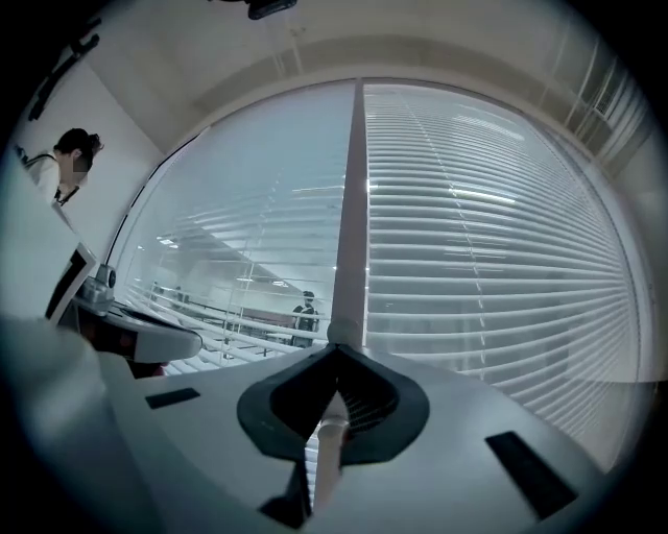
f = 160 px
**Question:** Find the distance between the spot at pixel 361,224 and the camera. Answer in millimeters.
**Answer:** 175

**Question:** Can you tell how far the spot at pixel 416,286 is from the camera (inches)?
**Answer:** 5.8

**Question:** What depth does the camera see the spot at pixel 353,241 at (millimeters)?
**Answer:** 168

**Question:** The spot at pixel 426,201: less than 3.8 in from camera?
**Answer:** nope

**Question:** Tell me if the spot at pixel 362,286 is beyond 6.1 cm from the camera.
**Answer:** yep

